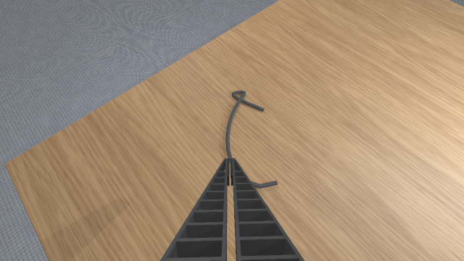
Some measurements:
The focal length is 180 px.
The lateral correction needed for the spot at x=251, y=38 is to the right.
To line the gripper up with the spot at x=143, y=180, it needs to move 123 millimetres to the left.
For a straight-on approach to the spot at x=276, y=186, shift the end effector 68 millimetres to the right and 75 millimetres down.
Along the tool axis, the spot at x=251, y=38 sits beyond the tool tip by 273 millimetres.
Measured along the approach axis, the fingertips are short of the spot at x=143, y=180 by 77 millimetres.
